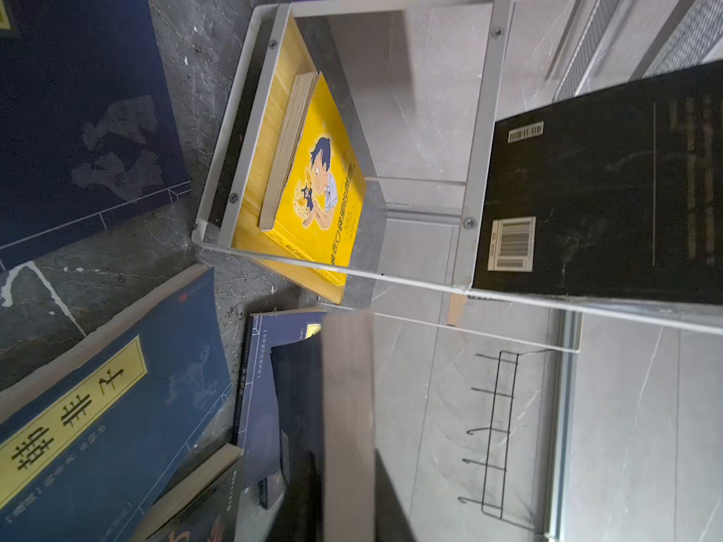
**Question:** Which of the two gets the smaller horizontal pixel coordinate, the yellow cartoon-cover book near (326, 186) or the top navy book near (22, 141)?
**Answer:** the top navy book

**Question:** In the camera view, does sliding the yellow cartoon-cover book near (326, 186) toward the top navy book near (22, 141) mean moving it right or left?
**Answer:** left

